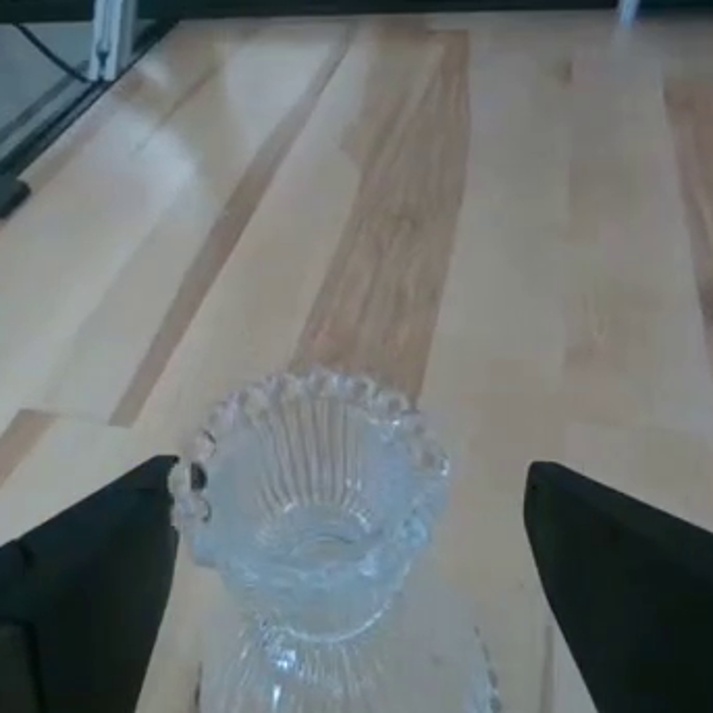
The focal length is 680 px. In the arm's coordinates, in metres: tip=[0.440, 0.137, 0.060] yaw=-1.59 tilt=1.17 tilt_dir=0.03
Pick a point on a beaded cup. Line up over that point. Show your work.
Beaded cup: at (312, 483)
Going straight down, the gripper lands at: (357, 485)
Offset right in the image ≈ -0.008 m
Offset up in the image ≈ 0.002 m
Image right, in the arm's axes = (cos(yaw), sin(yaw)) = (cos(-1.59), sin(-1.59)) = (-0.019, -1.000)
Image up, in the arm's axes = (-sin(yaw), cos(yaw)) = (1.000, -0.019)
Move = offset right × image right + offset up × image up = -0.008 × (-0.019, -1.000) + 0.002 × (1.000, -0.019) = (0.002, 0.008) m
New position = tip + move = (0.440, 0.137) + (0.002, 0.008) = (0.442, 0.145) m
Distance to move = √(0.002² + 0.008²) = 0.008 m
Lined up before moving (within 0.02 m)? 0.008 < 0.02, so yes
